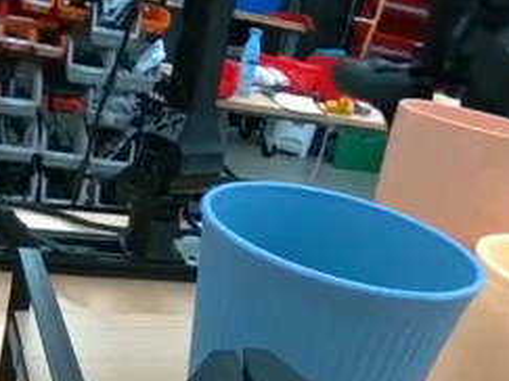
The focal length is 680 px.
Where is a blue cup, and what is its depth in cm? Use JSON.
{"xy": [338, 285], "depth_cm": 15.8}
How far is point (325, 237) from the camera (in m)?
0.23
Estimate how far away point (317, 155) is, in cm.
464.9
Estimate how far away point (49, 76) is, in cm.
225.8
